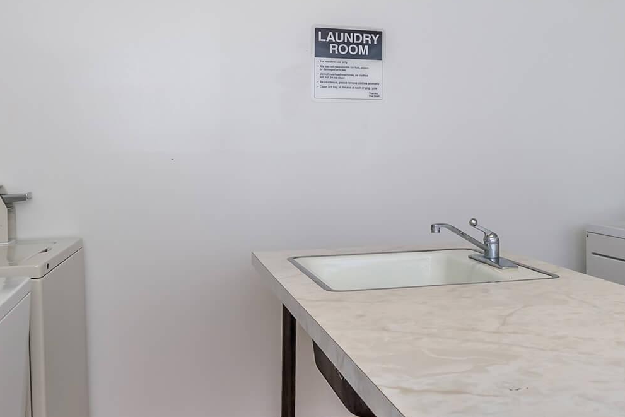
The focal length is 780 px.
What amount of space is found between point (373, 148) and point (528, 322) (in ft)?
6.50

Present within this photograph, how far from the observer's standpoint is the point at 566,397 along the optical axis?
1104 millimetres

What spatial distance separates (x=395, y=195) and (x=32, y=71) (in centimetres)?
155

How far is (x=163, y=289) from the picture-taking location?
3.39m

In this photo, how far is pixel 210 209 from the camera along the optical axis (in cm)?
340

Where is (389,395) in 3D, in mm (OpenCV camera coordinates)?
(117, 273, 1161)

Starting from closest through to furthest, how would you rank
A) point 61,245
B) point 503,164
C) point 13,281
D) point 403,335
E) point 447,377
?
point 447,377
point 403,335
point 13,281
point 61,245
point 503,164

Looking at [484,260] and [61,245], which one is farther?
[61,245]

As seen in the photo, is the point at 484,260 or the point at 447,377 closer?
the point at 447,377

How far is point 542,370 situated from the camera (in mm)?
1246

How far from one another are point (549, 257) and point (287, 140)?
4.52ft

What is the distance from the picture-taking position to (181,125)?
3357 millimetres

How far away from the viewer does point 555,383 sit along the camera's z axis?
117 cm

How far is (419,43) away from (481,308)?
2.01 metres

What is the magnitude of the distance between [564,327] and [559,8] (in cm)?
250

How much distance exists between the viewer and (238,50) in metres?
3.37

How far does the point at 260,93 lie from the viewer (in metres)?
3.40

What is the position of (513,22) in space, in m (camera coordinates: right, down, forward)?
(0.96, -0.89, 3.56)

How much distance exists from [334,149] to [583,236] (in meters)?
1.31

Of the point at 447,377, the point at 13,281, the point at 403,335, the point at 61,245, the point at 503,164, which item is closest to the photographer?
the point at 447,377

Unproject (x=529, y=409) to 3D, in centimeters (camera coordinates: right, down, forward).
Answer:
(30, 28, 106)

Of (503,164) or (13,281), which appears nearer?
(13,281)

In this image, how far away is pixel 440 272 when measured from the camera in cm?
259
